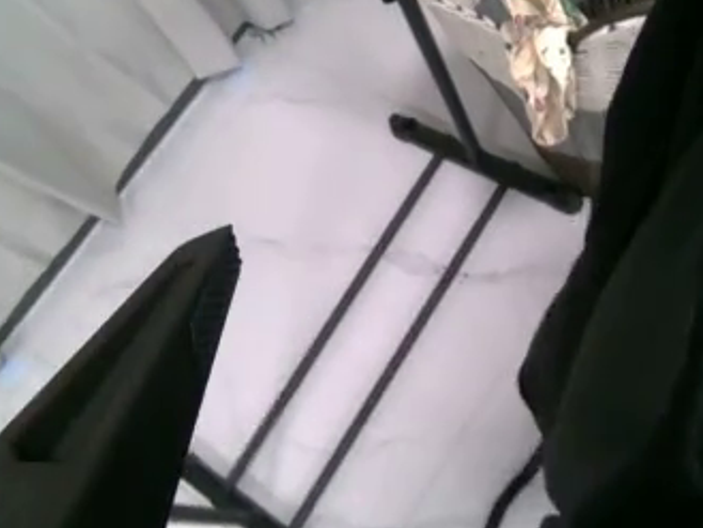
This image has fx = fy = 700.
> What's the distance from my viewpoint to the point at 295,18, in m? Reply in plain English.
The point at 295,18 appears at a camera distance of 1.561 meters.
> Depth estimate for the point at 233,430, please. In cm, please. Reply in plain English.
Looking through the camera, the point at 233,430 is about 122.9 centimeters away.
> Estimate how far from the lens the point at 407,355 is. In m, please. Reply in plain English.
The point at 407,355 appears at a camera distance of 1.154 meters.
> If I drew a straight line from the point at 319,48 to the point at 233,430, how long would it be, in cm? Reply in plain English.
The point at 233,430 lies at a distance from the point at 319,48 of about 80.5 centimeters.
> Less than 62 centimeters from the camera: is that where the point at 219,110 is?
no
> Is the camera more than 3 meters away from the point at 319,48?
no
